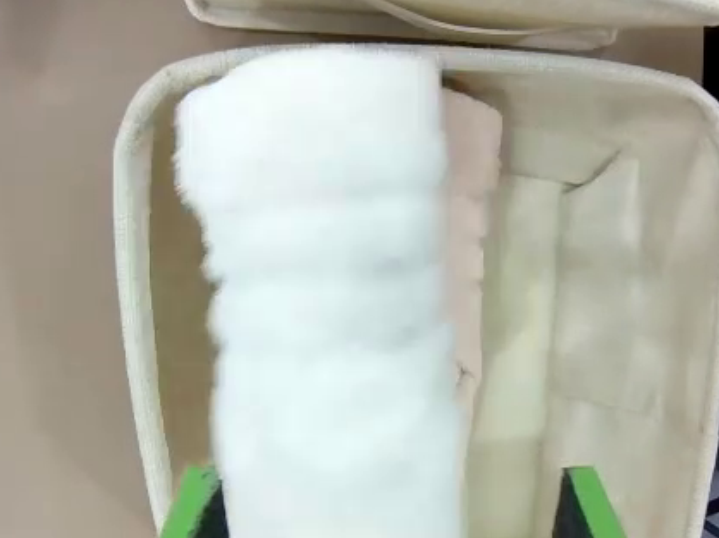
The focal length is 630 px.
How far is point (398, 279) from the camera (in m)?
0.17
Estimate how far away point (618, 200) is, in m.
0.29
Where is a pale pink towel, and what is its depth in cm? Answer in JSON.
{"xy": [473, 152], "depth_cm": 22.5}
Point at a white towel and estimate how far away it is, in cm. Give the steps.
Pixel: (334, 394)
Edge pixels: (216, 375), (453, 355)
Apparent size = √((453 - 216)² + (375 - 355)²) = 238 px
Real size ≈ 6.9 cm
Distance from the camera = focal length × real size / apparent size = 630 × 6.9 / 238 = 18.3 cm
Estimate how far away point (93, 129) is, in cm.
26.6
